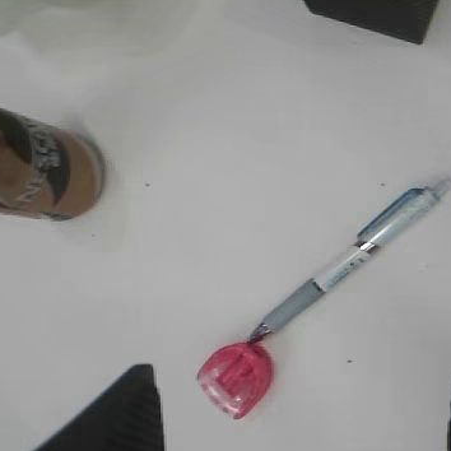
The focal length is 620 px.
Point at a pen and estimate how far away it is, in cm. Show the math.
Location: (417, 201)
Opposite edges: (249, 341), (441, 181)
Size in the image = √((441 - 249)² + (341 - 181)²) = 250 px
True size ≈ 14.5 cm
Depth = focal length × true size / size in the image = 620 × 14.5 / 250 = 36.0 cm
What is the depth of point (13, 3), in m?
0.366
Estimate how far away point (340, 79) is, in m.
0.370
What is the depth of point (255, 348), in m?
0.368
